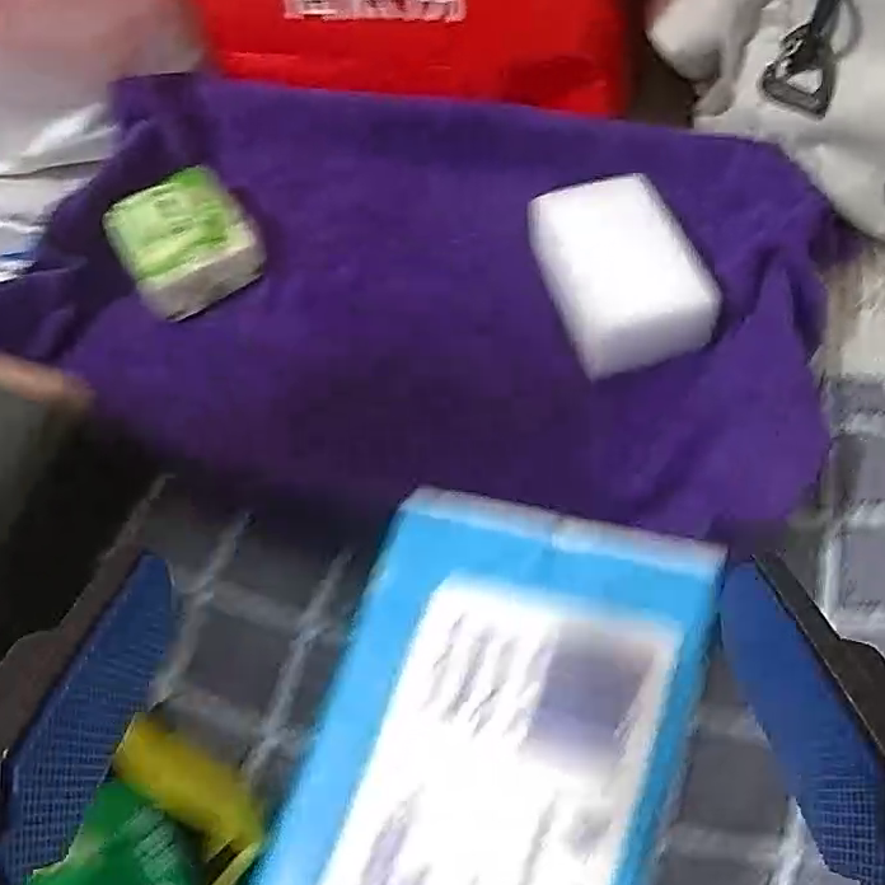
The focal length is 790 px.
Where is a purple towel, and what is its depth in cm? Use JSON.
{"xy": [431, 373], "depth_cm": 30.8}
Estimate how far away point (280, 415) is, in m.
0.30
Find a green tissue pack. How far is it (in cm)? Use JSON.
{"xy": [179, 242], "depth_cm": 33.8}
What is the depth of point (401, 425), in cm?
29.4
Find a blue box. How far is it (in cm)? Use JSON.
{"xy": [482, 818], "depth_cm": 15.8}
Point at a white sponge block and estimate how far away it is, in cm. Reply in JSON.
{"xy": [624, 274], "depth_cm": 29.3}
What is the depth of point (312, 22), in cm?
37.2
